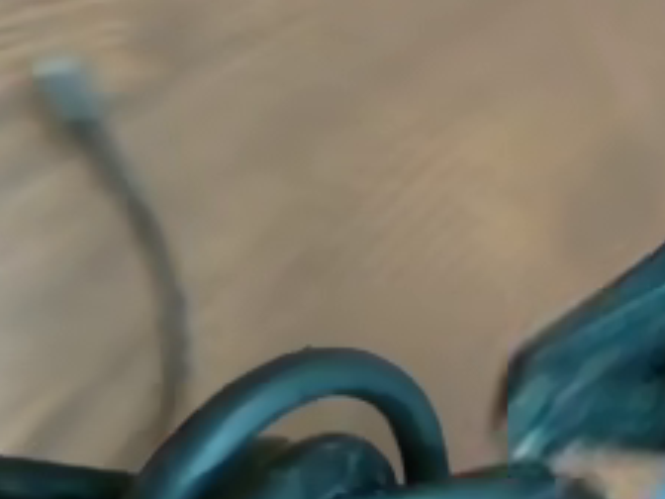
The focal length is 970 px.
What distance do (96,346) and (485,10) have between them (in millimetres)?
354

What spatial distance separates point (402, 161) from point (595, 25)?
24.8 cm

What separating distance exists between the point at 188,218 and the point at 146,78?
0.208 ft

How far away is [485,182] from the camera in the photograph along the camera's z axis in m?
0.574

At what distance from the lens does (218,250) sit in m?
0.422

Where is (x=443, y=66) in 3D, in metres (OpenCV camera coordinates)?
(0.059, -0.103, 0.568)

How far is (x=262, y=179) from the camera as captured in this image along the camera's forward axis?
0.450 metres

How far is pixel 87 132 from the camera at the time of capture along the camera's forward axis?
385mm

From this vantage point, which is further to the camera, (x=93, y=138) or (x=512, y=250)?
(x=512, y=250)

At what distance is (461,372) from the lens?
0.524 metres

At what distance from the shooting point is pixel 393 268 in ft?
1.648

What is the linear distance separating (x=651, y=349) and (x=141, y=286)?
0.278 m

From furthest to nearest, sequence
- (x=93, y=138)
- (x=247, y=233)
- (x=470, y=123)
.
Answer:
(x=470, y=123)
(x=247, y=233)
(x=93, y=138)

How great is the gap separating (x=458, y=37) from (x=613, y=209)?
0.163 meters

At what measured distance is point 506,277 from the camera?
0.569 metres

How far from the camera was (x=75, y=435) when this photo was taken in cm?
35.2

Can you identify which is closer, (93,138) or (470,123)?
(93,138)

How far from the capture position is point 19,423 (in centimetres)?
33.7

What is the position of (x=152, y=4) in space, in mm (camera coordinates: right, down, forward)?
(-80, -109, 424)

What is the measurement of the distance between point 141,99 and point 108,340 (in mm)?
106

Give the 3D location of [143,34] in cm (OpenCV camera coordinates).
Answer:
(-8.3, -9.4, 41.6)

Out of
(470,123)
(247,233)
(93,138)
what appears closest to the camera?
(93,138)
